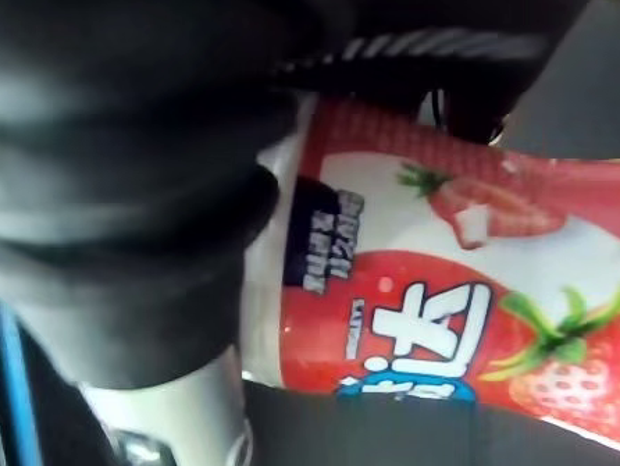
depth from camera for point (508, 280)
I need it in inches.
3.0 in
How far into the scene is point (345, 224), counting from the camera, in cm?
7.6 cm
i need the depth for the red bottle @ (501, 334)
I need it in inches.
3.0 in
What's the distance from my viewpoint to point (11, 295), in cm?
5.2 cm
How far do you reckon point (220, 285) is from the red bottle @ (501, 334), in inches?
2.0 in
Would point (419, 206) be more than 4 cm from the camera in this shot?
yes
